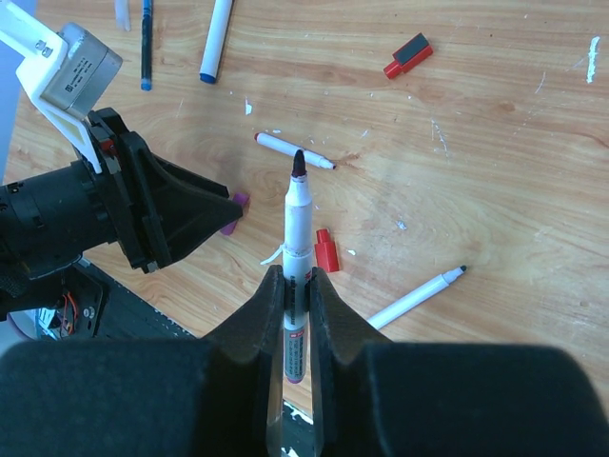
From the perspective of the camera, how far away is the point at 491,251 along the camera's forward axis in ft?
0.764

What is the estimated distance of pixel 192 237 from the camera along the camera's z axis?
295mm

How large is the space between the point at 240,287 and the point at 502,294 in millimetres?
211

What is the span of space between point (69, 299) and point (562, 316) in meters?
0.516

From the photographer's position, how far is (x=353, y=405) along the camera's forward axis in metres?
0.049

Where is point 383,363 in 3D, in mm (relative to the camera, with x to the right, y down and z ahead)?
(8, 14, 37)

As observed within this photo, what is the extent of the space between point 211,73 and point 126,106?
14.9cm

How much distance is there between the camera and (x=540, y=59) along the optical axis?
0.733 feet

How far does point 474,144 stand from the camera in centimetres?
24.1

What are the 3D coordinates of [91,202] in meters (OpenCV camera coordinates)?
(-0.134, -0.015, 0.234)

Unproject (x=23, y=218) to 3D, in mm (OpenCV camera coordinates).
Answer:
(-166, -5, 218)

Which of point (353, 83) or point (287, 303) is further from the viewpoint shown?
point (353, 83)

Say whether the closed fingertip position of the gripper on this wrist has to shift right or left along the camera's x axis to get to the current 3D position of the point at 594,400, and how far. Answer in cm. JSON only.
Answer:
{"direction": "right", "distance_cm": 3.1}

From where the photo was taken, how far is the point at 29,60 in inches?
7.57

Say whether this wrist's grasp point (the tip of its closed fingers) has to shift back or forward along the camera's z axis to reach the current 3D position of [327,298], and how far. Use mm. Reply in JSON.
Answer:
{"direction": "back", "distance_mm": 41}

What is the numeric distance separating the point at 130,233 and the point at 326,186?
14.8cm

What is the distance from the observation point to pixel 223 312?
34.6cm

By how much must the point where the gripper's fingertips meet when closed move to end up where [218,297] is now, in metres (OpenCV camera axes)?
(-0.072, 0.048, 0.201)

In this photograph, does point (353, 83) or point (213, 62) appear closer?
point (353, 83)

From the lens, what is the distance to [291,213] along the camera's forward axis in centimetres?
10.7

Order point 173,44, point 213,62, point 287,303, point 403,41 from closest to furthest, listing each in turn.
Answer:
point 287,303 < point 403,41 < point 213,62 < point 173,44

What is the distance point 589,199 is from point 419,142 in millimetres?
105

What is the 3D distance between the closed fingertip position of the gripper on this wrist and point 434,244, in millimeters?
141

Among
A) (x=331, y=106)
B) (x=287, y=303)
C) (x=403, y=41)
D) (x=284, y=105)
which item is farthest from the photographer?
(x=284, y=105)

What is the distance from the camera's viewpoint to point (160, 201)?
0.259 m

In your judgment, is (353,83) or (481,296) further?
(353,83)
